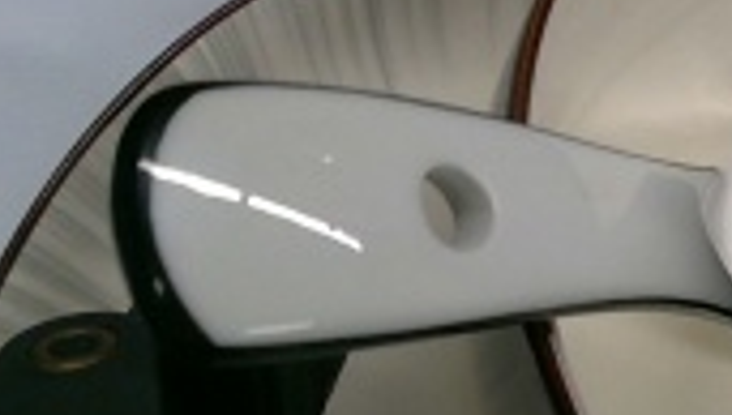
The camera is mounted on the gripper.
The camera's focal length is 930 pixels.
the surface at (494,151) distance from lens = 8 centimetres
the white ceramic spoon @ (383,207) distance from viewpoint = 8 centimetres
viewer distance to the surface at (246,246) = 8 centimetres
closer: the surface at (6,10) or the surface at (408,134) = the surface at (408,134)
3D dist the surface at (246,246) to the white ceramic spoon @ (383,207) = 1 centimetre
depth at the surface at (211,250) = 8 centimetres
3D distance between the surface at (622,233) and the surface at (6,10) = 11 centimetres
